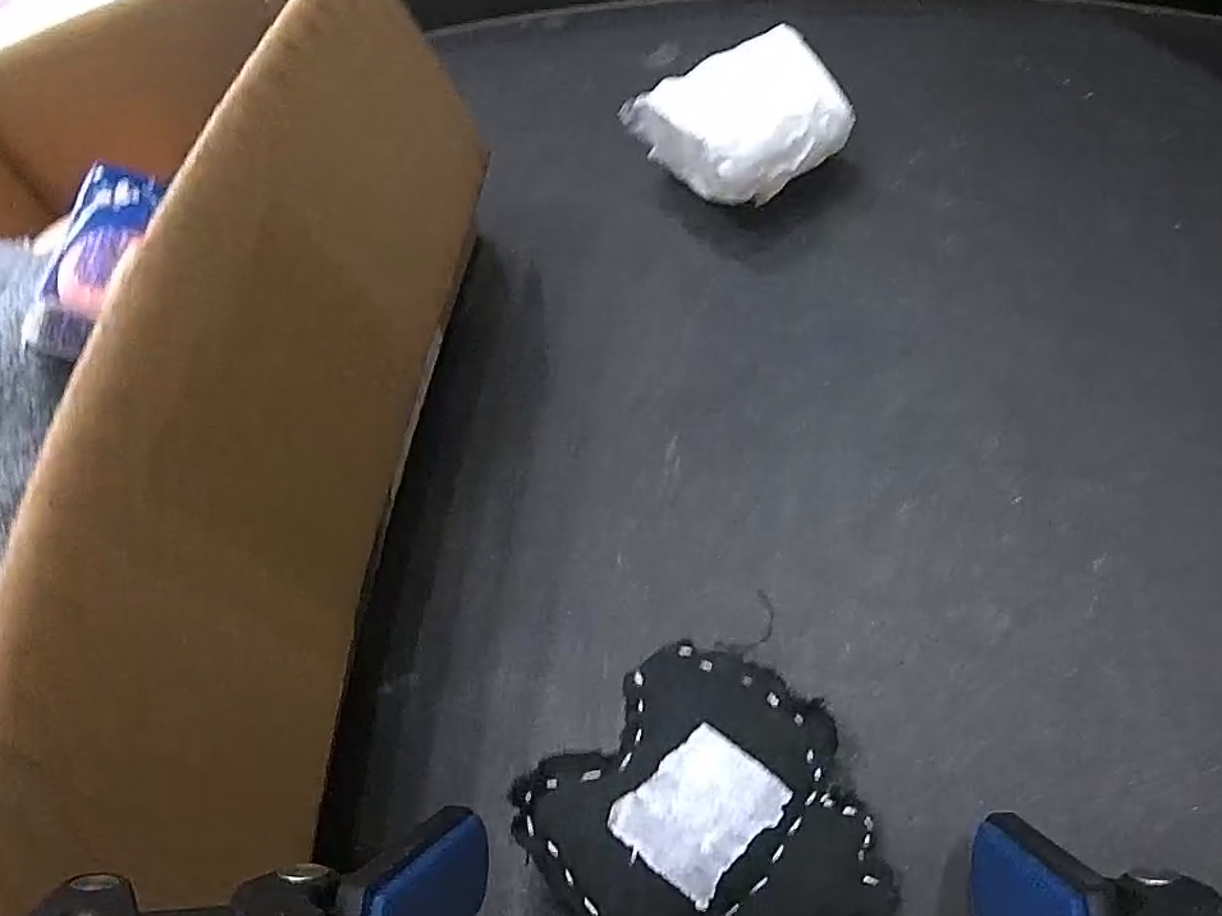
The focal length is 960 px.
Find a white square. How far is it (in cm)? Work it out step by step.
Position in the image: (703, 837)
Edge pixels: (650, 867), (746, 752)
Apparent size = sqrt((746 - 650)**2 + (867 - 752)**2) = 150 px
Actual size ~ 2.5 cm
Depth = focal length * actual size / apparent size = 960 * 2.5 / 150 = 16.0 cm
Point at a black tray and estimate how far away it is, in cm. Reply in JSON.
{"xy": [1021, 468], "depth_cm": 18.9}
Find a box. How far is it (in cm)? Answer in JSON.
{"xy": [191, 442], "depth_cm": 13.2}
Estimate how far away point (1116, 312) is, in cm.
19.8
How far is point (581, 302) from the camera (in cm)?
22.3
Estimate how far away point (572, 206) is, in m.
0.237
